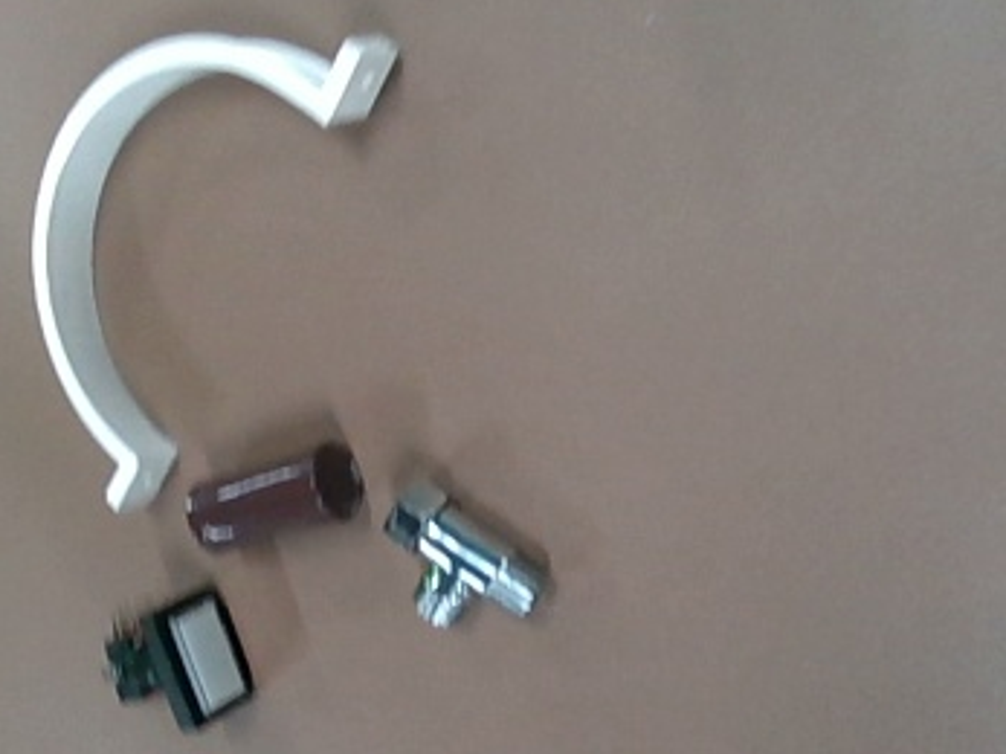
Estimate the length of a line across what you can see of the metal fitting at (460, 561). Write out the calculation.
Physical size ≈ 3.9 cm
Edges: (421, 613), (486, 528)
Size in the image = √((486 - 421)² + (613 - 528)²) = 107 px
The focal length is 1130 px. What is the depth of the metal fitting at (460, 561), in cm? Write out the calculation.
Distance from the camera = focal length · physical size / size in the image = 1130 · 3.9 / 107 = 41.2 cm
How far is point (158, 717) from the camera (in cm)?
49.2
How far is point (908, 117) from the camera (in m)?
0.31
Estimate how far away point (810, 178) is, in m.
0.32
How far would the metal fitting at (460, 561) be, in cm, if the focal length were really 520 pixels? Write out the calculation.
Distance from the camera = focal length · physical size / size in the image = 520 · 3.9 / 107 = 19.0 cm
